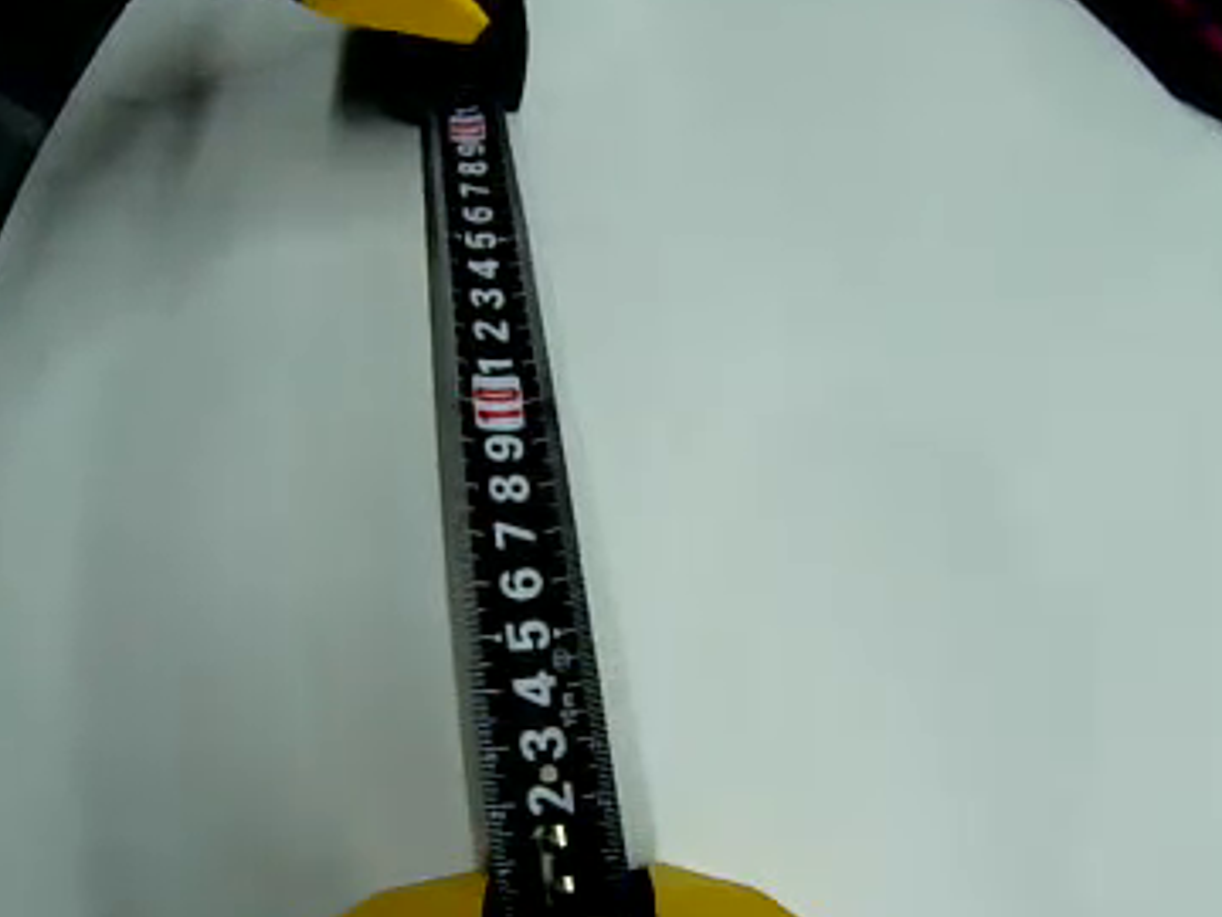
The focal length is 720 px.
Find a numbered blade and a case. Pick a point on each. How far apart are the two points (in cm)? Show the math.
Numbered blade: at (510, 500), depth ≈ 13.3 cm
Case: at (466, 76), depth ≈ 19.3 cm
Gap in the image plane ≈ 13.6 cm
Depth gap = 19.3 − 13.3 = 6.0 cm
Total distance = √(gap in the image plane² + depth gap²) = √(13.6² + 6.0²) = 14.9 cm
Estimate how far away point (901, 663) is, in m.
0.140
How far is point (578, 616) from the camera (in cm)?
12.4
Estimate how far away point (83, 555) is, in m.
0.157
